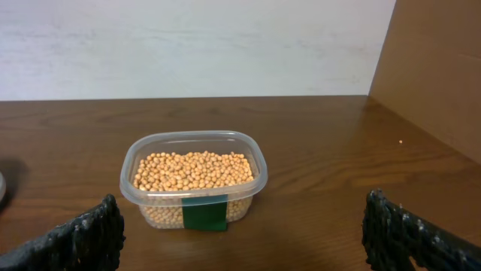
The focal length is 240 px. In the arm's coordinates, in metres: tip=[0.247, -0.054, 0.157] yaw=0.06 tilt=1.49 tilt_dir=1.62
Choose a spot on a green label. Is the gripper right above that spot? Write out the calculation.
Green label: pixel (204, 215)
Going straight down, the gripper lands: below the picture
Offset right in the picture: about -0.031 m
Offset up in the picture: about 0.118 m
Picture right, in the arm's axes = (cos(yaw), sin(yaw)) = (cos(0.06), sin(0.06)) = (0.998, 0.060)
Picture up, in the arm's axes = (-sin(yaw), cos(yaw)) = (-0.060, 0.998)
Move = offset right * picture right + offset up * picture up = -0.031 * (0.998, 0.060) + 0.118 * (-0.060, 0.998) = (-0.038, 0.116) m
New position = tip + move = (0.247, -0.054) + (-0.038, 0.116) = (0.209, 0.062) m
Length of the move = sqrt((-0.038)^2 + 0.116^2) = 0.122 m
Lined up (within 0.02 m)? 0.122 >= 0.02, so no
